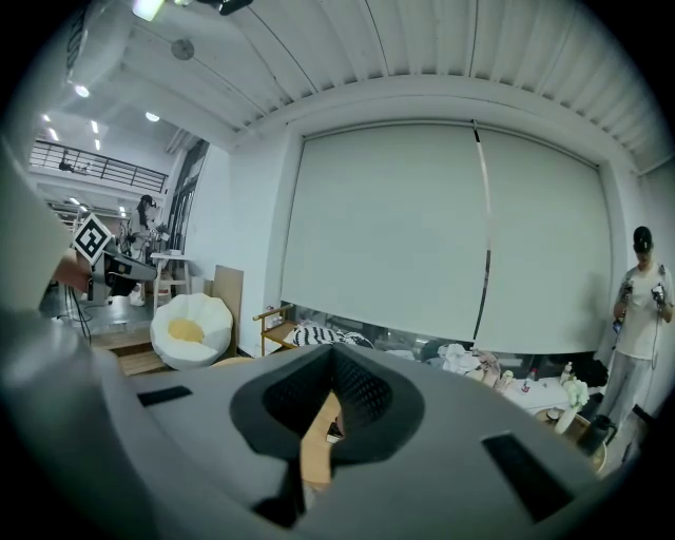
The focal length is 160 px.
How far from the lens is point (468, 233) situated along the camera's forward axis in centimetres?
92.7

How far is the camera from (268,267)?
1417 millimetres

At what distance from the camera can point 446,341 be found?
1073 mm

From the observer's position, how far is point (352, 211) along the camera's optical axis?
127.9 centimetres

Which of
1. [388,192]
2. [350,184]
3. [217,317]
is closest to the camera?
[388,192]

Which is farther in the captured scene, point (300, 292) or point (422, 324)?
point (300, 292)

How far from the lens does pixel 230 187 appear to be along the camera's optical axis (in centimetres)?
171.9

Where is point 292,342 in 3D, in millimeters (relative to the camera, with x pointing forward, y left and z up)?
(932, 268, -466)

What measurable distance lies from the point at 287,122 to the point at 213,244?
1756mm

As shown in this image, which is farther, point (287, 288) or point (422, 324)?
point (287, 288)

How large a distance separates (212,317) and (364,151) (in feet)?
7.355

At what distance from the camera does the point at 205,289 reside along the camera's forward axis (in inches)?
72.06

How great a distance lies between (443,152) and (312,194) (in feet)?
3.953

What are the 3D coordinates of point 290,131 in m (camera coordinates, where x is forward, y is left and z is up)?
(1.347, 0.471, 1.439)

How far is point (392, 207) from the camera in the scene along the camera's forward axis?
114.8cm

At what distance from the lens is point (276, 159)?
139.3cm

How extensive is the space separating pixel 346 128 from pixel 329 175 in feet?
1.852

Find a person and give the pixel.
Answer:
(638,307)
